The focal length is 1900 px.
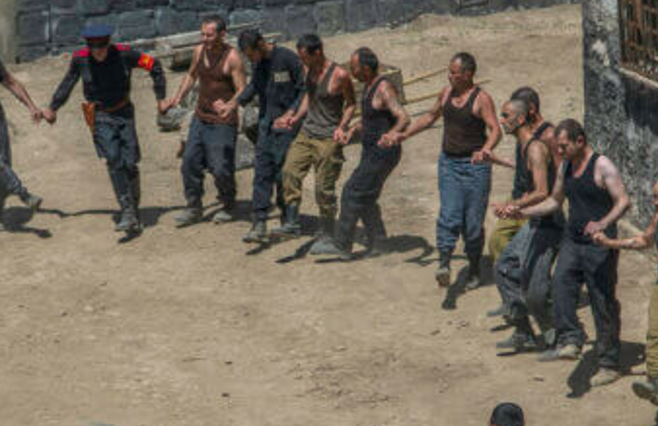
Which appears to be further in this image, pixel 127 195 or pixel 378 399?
pixel 127 195

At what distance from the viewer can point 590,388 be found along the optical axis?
41.1 feet

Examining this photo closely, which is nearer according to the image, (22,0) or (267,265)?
(267,265)

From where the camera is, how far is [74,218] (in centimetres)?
1624

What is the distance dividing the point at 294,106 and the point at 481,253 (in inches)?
76.6

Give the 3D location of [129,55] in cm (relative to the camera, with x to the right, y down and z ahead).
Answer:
(-163, -129, 1554)

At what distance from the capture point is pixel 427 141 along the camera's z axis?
17.7 metres

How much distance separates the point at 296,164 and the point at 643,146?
2.74 m

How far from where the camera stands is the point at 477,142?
540 inches

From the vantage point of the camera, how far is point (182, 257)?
15.3 metres

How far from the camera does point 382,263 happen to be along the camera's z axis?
14901 millimetres

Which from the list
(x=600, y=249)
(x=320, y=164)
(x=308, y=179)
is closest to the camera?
(x=600, y=249)

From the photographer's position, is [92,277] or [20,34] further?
[20,34]

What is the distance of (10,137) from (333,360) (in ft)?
19.6

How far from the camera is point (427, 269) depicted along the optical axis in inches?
579

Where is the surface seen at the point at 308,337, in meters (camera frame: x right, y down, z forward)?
(-0.15, 0.89, 13.64)

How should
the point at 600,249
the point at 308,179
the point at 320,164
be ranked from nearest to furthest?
the point at 600,249 < the point at 320,164 < the point at 308,179

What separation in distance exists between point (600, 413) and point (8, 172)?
5.88m

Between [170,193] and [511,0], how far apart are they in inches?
233

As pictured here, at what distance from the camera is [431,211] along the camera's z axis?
16.0 m

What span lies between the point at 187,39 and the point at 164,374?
589cm

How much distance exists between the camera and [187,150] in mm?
15687

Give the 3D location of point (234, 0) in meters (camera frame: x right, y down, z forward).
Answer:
(-0.98, -2.20, 19.82)
